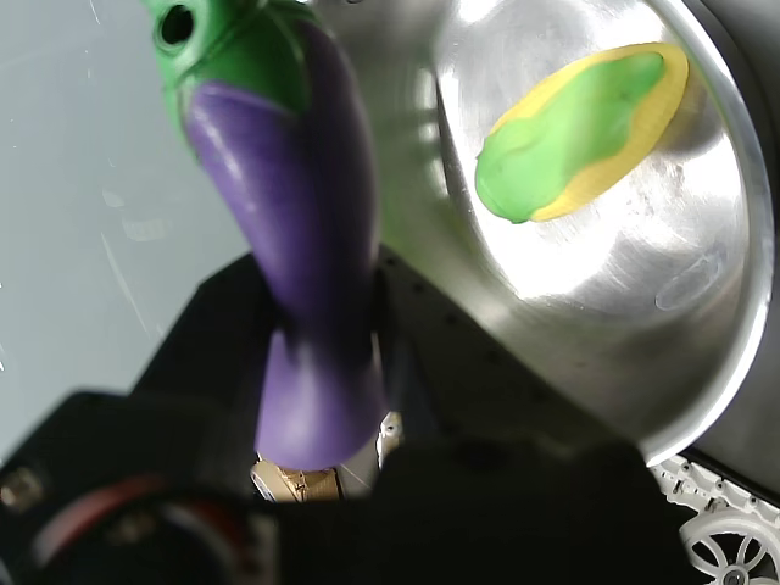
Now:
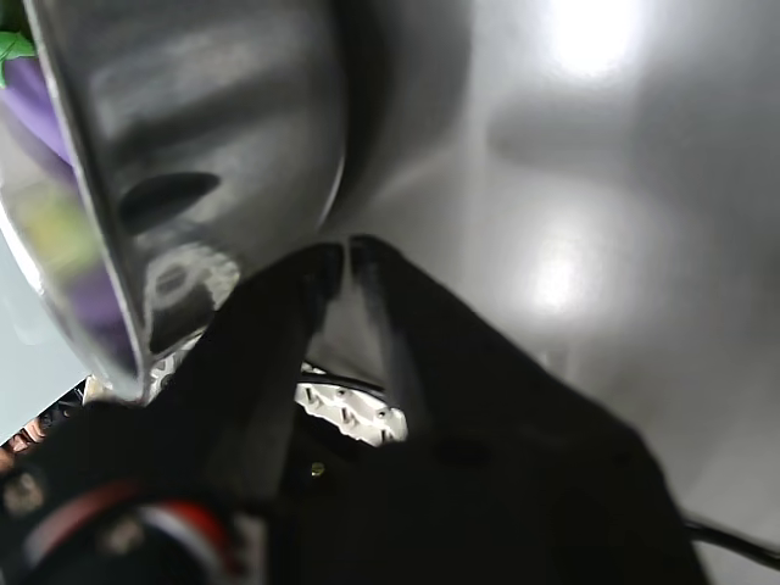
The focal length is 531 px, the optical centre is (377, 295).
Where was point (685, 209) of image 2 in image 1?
out of view
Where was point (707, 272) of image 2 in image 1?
out of view
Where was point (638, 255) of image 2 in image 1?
out of view
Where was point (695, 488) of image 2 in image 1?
out of view
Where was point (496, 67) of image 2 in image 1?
out of view
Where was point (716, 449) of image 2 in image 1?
out of view
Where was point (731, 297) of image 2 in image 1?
out of view
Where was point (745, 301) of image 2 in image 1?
out of view
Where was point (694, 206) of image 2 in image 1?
out of view
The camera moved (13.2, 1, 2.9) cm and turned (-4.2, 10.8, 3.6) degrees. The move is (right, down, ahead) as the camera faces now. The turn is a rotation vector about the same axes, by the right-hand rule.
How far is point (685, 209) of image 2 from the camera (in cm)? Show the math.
Match in image 1: out of view, so can't triangulate
Depth by eye ≈ 11.3 cm
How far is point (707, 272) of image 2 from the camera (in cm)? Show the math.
Match in image 1: out of view, so can't triangulate
Depth by eye ≈ 11.6 cm
